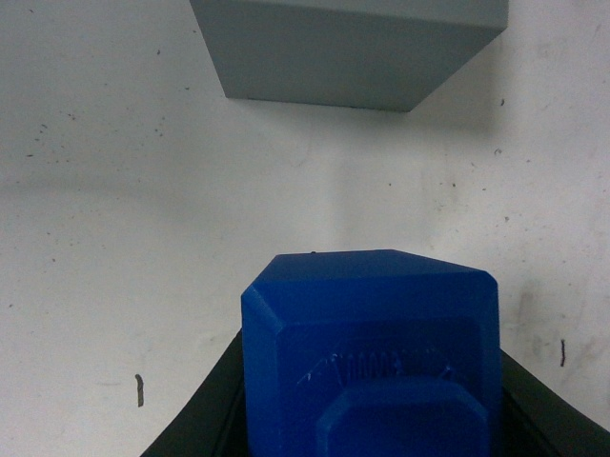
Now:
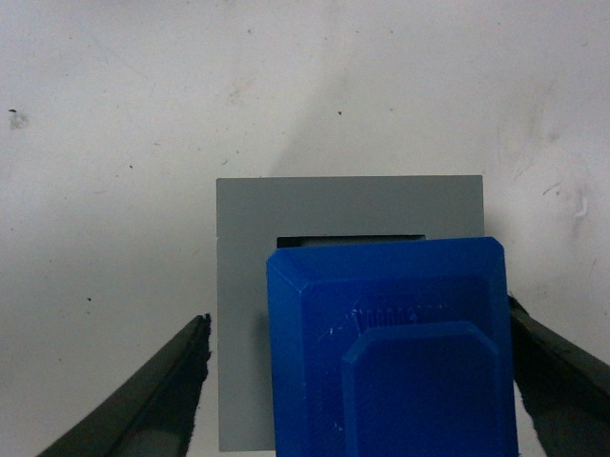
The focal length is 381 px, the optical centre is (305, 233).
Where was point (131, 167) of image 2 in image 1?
out of view
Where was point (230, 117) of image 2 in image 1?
out of view
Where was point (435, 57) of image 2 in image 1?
out of view
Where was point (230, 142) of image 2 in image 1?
out of view
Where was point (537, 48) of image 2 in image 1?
out of view
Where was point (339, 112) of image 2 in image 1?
out of view
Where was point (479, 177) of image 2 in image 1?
out of view
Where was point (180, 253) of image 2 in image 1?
out of view
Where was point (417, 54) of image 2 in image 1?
out of view
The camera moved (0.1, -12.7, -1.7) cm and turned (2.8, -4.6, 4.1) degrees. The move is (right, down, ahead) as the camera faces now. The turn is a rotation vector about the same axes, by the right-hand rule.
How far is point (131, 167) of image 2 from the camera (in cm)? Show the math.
Match in image 1: out of view, so can't triangulate
Depth ≈ 20.6 cm
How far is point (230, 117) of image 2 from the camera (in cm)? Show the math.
Match in image 1: out of view, so can't triangulate
Depth ≈ 20.8 cm
